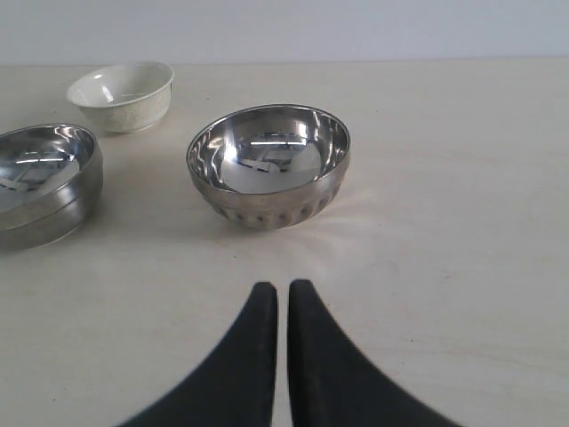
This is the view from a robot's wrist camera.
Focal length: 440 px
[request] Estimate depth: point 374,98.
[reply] 55.4 cm.
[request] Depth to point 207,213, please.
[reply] 40.4 cm.
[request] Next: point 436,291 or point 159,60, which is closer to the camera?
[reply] Point 436,291.
